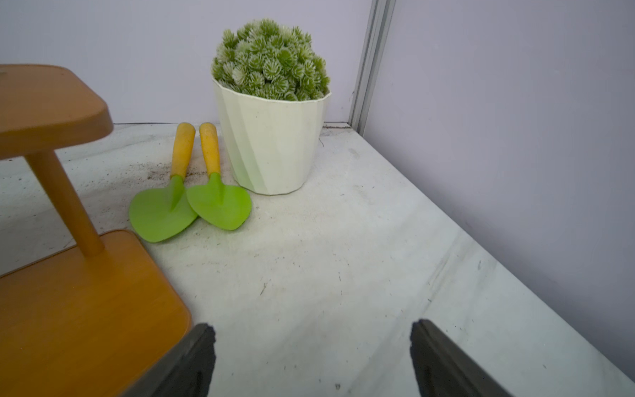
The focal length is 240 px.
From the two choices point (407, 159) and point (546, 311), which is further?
point (407, 159)

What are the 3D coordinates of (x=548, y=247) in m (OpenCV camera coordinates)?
(0.247, 0.049, 0.262)

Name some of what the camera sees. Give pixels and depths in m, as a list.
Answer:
- potted plant (269, 136): 0.252 m
- orange shelf (66, 321): 0.160 m

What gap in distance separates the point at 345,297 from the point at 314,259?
0.047m

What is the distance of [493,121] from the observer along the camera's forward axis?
30.1cm

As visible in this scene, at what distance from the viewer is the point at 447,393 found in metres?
0.078

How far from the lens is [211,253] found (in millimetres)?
234

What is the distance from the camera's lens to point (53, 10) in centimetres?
30.6

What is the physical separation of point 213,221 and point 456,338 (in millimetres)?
245

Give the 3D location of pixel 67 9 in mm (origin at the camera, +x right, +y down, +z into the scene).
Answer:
(-337, -237, 310)

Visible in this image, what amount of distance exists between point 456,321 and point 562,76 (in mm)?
243

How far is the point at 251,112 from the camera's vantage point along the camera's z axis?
23.5 cm

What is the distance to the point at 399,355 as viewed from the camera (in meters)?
0.190

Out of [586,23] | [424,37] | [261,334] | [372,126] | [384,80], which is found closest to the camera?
[261,334]

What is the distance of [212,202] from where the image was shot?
0.273 meters

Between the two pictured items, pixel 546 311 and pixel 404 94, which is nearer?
pixel 546 311

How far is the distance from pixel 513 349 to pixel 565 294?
0.101 m

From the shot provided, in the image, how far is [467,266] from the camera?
276 millimetres
